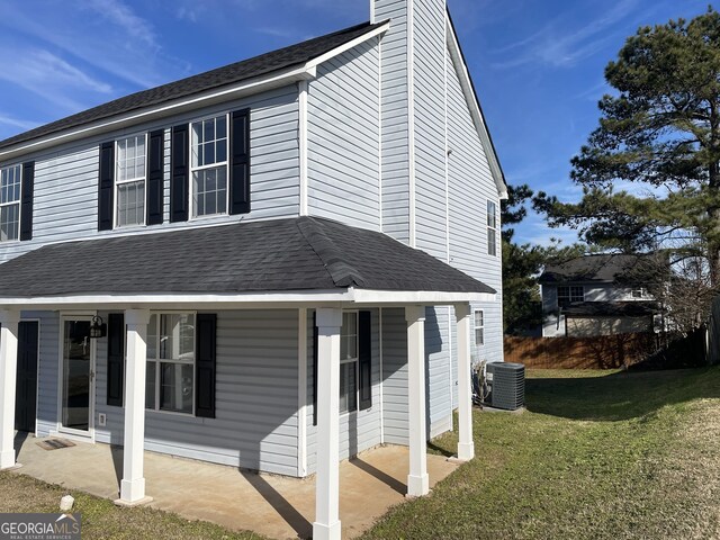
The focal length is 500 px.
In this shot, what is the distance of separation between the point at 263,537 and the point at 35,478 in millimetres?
4198

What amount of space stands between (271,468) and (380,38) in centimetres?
793

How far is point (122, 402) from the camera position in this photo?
8805 millimetres

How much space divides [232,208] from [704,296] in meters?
21.4

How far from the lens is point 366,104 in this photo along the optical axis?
924cm

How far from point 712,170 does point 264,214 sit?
22.1m

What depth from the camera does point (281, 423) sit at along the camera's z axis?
283 inches

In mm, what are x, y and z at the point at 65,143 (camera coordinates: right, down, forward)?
(-5957, -2563, 10172)

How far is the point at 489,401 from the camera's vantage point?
503 inches

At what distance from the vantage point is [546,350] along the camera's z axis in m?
26.3

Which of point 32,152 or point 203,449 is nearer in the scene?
point 203,449

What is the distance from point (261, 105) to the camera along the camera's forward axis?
7.86 m

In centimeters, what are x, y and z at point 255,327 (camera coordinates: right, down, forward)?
(-156, 87, 755)

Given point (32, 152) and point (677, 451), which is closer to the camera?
point (677, 451)

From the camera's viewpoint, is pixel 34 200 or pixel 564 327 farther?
pixel 564 327

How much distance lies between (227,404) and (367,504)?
271 centimetres

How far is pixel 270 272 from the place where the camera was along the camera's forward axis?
561 cm

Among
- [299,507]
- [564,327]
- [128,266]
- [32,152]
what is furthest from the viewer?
[564,327]

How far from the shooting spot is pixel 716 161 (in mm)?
20781

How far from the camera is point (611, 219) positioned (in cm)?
2275

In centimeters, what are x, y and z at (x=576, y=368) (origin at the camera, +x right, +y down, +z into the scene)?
(1108, 504, 2570)

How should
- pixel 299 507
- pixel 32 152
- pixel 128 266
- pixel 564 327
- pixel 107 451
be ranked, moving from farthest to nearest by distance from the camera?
pixel 564 327 → pixel 32 152 → pixel 107 451 → pixel 128 266 → pixel 299 507

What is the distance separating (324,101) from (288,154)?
1153 millimetres
